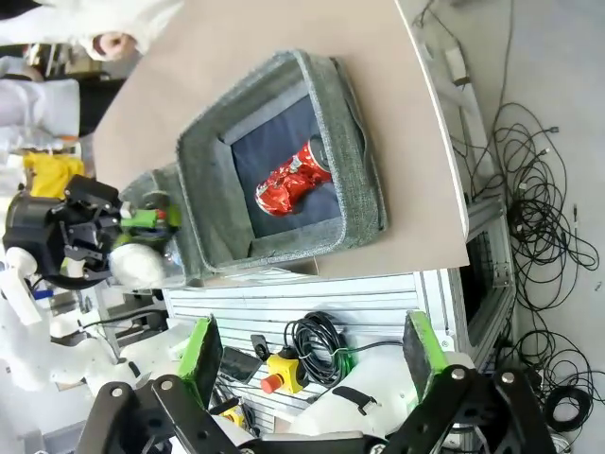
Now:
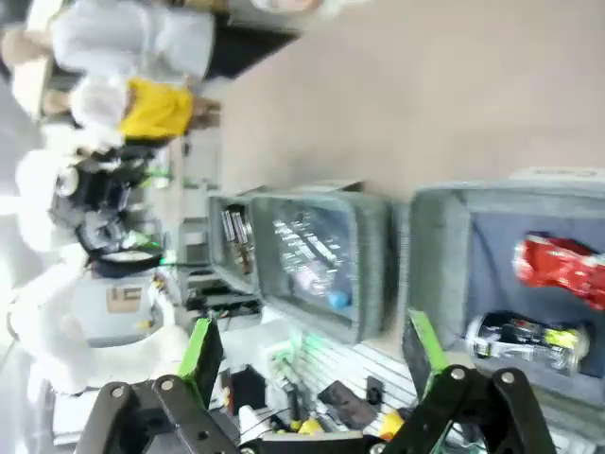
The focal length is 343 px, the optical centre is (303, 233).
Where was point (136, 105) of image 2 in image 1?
[35, 182]
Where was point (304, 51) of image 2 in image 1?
[133, 85]
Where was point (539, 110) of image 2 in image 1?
[253, 55]
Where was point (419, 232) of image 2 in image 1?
[193, 168]
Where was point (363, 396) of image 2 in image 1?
[253, 355]
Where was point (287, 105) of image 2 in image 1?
[129, 131]
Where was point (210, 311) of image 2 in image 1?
hidden
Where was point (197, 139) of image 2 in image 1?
hidden
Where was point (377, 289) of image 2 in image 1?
[191, 229]
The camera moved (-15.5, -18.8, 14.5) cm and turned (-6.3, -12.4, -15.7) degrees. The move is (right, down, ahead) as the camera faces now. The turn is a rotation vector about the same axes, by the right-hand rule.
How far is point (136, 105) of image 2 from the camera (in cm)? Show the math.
In image 1: (35, 182)
Lens distortion: too large to triangulate
Depth by eye ≈ 218.7 cm
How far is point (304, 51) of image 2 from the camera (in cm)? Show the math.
In image 1: (133, 85)
Lens distortion: too large to triangulate
Depth by eye ≈ 66.3 cm
